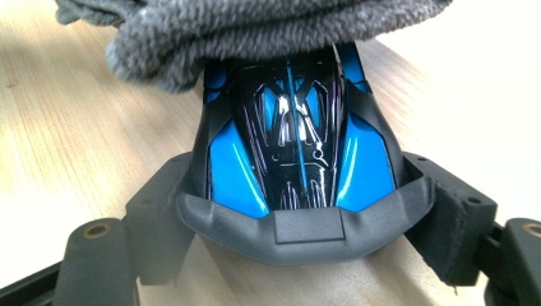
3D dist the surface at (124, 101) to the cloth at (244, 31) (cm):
8
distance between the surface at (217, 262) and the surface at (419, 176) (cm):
7
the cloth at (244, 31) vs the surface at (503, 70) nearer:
cloth at (244, 31)
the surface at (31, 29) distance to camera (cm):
16
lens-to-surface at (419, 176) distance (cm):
7
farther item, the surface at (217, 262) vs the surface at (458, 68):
surface at (458, 68)
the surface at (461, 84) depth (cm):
14
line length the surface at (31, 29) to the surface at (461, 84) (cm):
24
